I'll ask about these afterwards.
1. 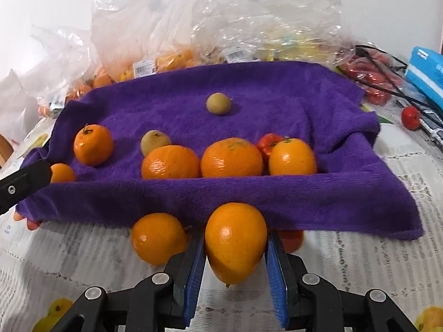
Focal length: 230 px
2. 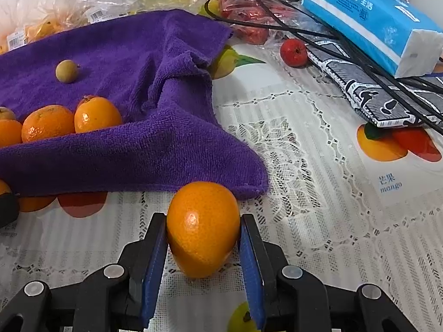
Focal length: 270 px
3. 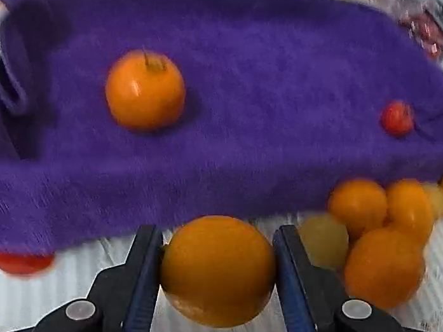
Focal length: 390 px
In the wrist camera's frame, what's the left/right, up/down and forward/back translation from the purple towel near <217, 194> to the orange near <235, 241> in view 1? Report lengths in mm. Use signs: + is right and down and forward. [10, 20, -26]
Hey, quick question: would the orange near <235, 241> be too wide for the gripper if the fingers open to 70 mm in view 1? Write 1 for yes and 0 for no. 0
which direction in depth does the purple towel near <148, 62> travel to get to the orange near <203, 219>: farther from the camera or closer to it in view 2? closer
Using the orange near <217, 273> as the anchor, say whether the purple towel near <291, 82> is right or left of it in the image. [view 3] right
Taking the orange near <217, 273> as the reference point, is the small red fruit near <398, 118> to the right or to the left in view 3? right
